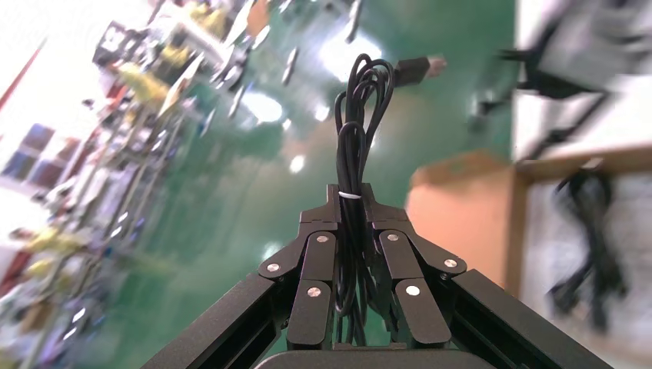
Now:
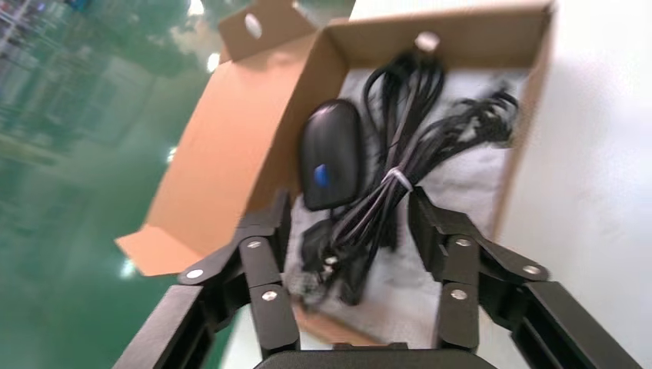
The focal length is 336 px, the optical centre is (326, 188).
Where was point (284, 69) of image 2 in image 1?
[492, 191]
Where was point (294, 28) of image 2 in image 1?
[493, 166]
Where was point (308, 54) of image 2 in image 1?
[510, 181]
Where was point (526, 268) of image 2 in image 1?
on the gripper
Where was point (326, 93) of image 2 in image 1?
[522, 200]
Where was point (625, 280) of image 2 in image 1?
out of view
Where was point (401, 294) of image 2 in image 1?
[634, 323]
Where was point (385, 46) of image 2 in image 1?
[560, 168]
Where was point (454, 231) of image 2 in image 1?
on the gripper
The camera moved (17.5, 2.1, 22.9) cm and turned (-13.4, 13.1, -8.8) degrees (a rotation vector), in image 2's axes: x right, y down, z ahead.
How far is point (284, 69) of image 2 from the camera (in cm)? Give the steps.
Match in image 1: (492, 191)
Lens distortion: small
With the camera's turn undone = (492, 191) rotated by (13.4, -13.1, 8.8) degrees = (410, 133)
Parallax in x = 410 - 284 = 126 px
Pixels from centre = 410 - 326 = 84 px
Depth = (focal length * move right - pixels from centre * move ahead) / parallax = (336 * 17.5 - 84 * 22.9) / 126 = (5880 - 1923.6) / 126 = 3956.4 / 126 = 31.4 cm
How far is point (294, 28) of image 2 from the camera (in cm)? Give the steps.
Match in image 1: (493, 166)
Lens distortion: small
With the camera's turn undone = (493, 166) rotated by (13.4, -13.1, 8.8) degrees = (417, 109)
Parallax in x = 417 - 294 = 123 px
Pixels from centre = 417 - 326 = 91 px
Depth = (focal length * move right - pixels from centre * move ahead) / parallax = (336 * 17.5 - 91 * 22.9) / 123 = (5880 - 2083.9) / 123 = 3796.1 / 123 = 30.9 cm
